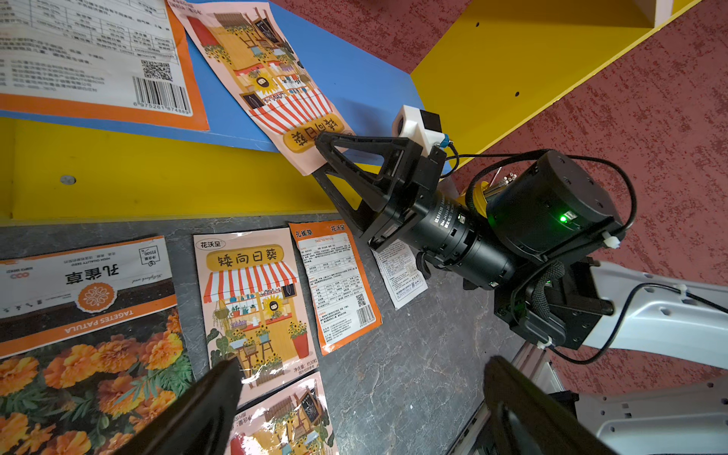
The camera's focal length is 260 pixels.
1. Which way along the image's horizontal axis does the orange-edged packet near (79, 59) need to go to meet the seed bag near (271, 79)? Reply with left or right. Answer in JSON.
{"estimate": "right"}
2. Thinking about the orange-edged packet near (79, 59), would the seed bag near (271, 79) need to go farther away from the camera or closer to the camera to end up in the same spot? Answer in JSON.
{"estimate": "closer"}
